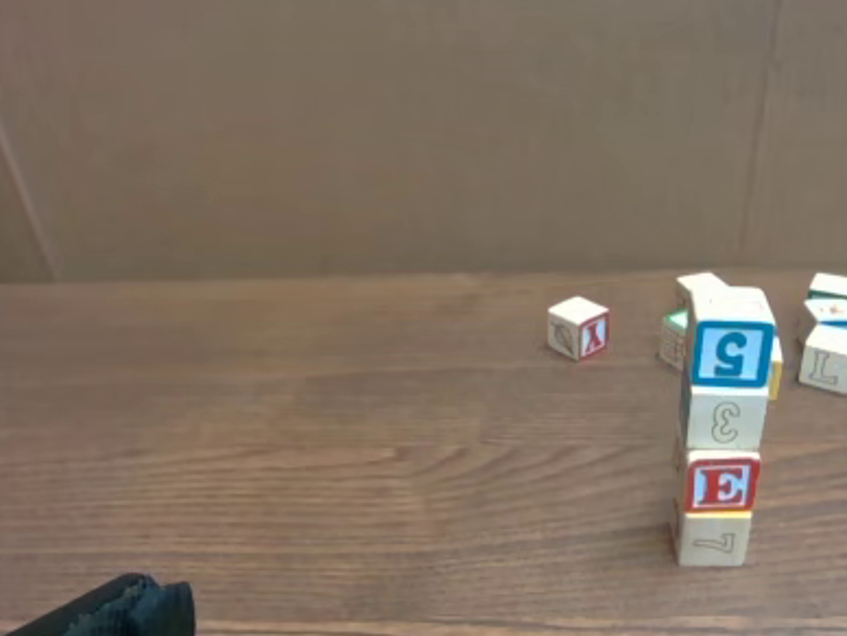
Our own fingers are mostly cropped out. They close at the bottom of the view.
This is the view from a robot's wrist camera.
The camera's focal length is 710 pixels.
(1) Give the distance from the end effector fingertips to the J-marked cube at 575,318. Measure in centimetres.
Solution: 38 centimeters.
